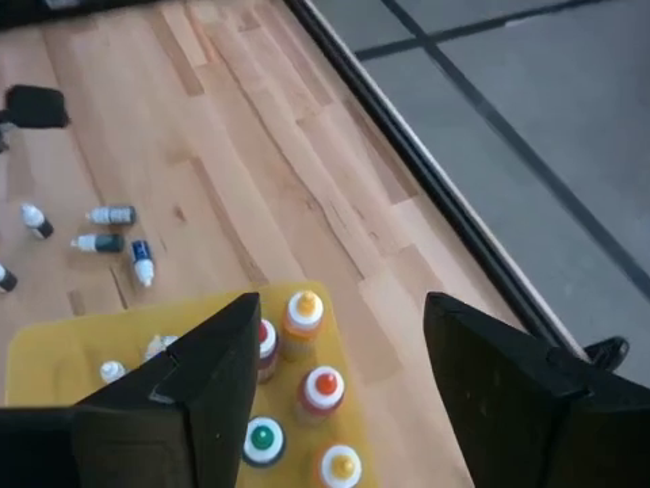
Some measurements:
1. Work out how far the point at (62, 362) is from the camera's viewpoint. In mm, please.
Roughly 386 millimetres from the viewpoint.
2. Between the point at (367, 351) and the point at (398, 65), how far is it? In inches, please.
Roughly 70.7 inches.
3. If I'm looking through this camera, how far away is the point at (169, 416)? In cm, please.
5.4 centimetres from the camera.
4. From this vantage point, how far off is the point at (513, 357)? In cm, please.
About 7.6 centimetres.
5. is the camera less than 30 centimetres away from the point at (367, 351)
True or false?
False
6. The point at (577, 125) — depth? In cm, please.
It's about 194.5 centimetres away.
